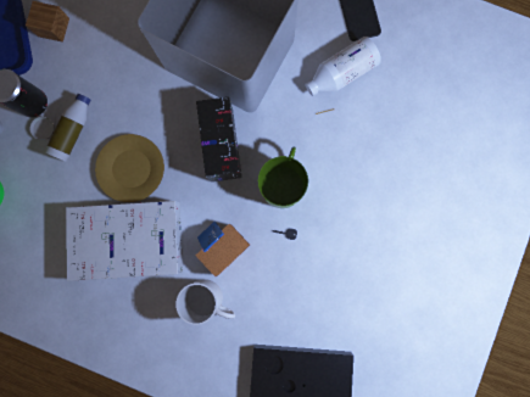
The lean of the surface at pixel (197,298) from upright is 90 deg.
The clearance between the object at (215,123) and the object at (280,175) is 4.1 centimeters.
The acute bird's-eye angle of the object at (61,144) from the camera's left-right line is 67 deg.
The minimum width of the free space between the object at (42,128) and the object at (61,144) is 1.3 centimeters.
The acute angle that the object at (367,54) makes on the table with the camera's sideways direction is 33 deg.
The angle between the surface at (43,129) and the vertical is 89 deg.
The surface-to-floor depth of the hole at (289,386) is 1.2 centimeters.
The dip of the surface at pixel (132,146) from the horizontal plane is 20 deg.
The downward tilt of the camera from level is 85 deg.
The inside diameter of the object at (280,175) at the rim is 9.4 centimeters.
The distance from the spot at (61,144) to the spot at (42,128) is 8.7 centimeters.
